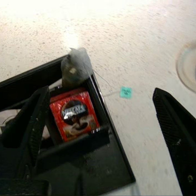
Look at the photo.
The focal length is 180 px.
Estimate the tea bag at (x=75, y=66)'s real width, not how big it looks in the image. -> 4.2 cm, roughly.
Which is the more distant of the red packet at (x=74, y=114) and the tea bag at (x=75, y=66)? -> Looks like the red packet.
